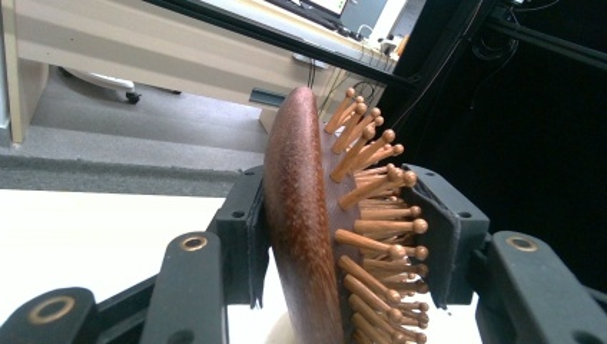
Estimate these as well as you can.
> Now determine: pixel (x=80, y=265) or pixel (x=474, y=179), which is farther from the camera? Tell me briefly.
Between pixel (x=474, y=179) and pixel (x=80, y=265), the one that lies farther from the camera is pixel (x=474, y=179).
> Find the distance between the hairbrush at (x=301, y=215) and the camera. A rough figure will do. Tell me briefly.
The estimated depth of the hairbrush at (x=301, y=215) from the camera is 3 inches.
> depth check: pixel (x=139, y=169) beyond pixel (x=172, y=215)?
yes
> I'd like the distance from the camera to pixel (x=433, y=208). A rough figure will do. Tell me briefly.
Seen from the camera, pixel (x=433, y=208) lies at a depth of 3 inches.
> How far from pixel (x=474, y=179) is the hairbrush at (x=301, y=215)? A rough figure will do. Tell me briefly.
Pixel (x=474, y=179) lies at a distance from the hairbrush at (x=301, y=215) of about 54 inches.
